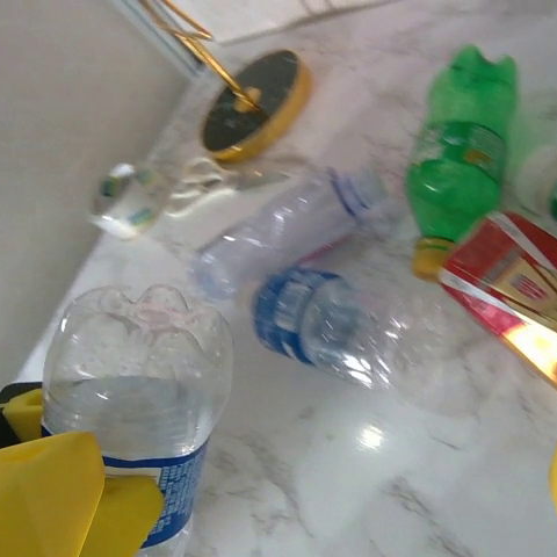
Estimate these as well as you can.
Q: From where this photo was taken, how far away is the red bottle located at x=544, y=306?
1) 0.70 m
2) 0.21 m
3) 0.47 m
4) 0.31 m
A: 2) 0.21 m
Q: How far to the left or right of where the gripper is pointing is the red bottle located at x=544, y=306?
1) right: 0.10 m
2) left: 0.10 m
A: 1) right: 0.10 m
